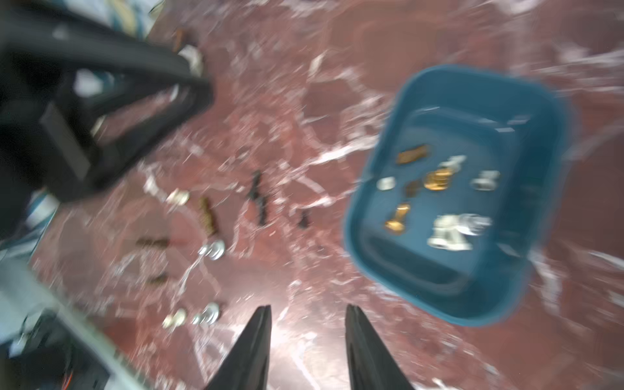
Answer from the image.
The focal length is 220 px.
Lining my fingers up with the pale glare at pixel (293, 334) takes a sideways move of 1.9 cm left.
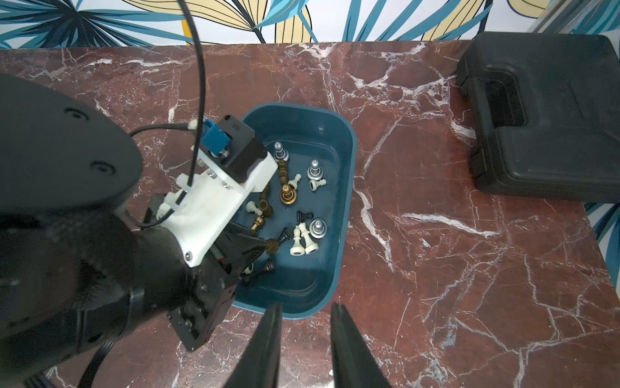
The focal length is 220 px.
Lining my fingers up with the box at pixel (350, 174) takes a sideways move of 5.5 cm right.
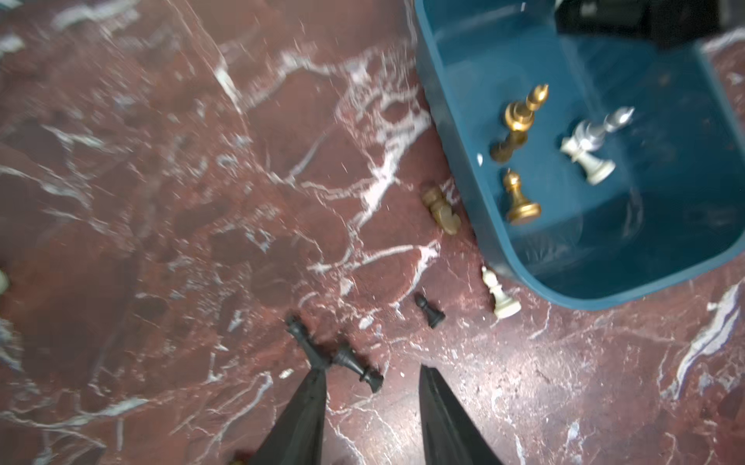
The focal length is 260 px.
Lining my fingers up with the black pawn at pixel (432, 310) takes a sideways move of 4.8 cm right.
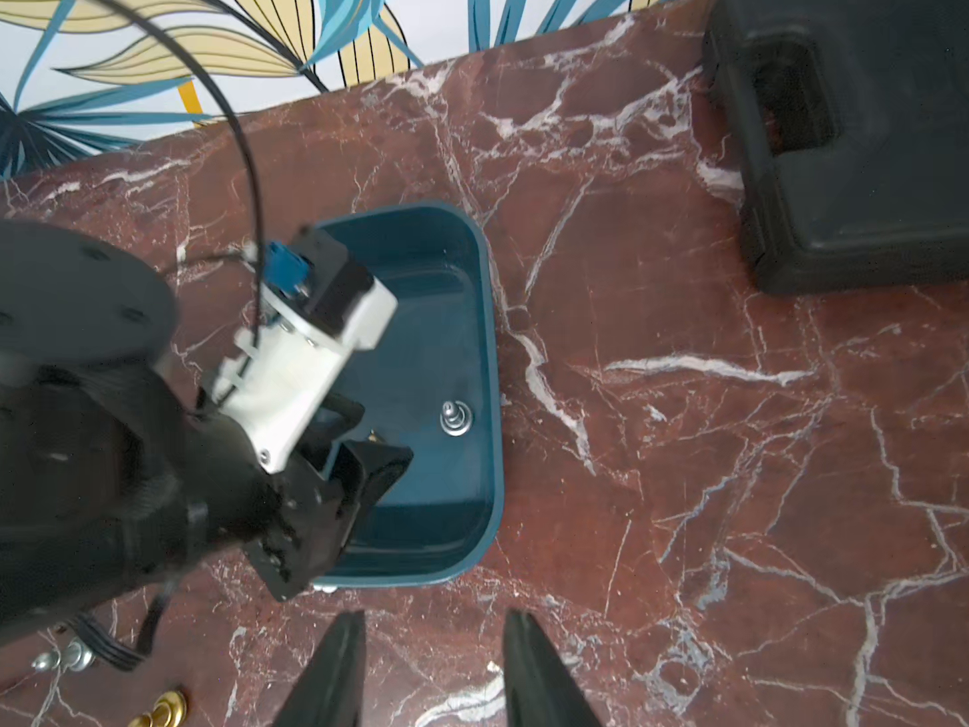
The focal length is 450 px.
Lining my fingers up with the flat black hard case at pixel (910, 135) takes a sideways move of 28.5 cm right.
